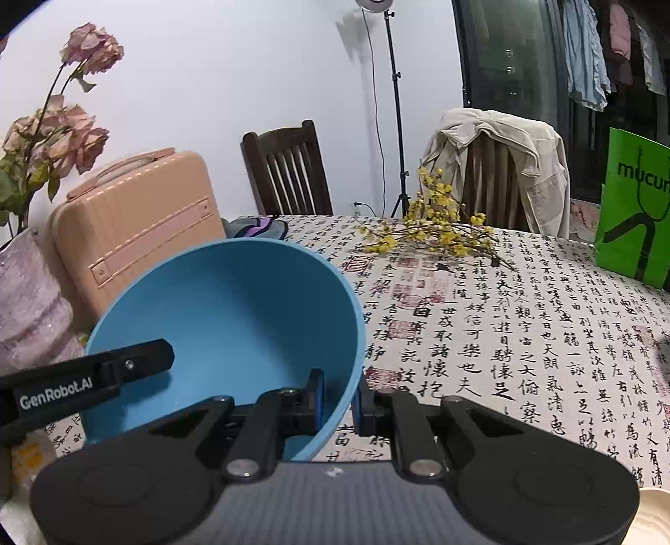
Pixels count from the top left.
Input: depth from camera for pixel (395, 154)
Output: about 161.5 centimeters
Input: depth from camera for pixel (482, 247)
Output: about 50.5 centimeters
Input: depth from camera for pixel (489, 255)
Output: about 51.5 centimeters
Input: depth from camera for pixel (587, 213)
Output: about 246.5 centimeters
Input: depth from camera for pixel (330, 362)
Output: about 15.1 centimeters
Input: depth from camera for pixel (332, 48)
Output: about 118.0 centimeters
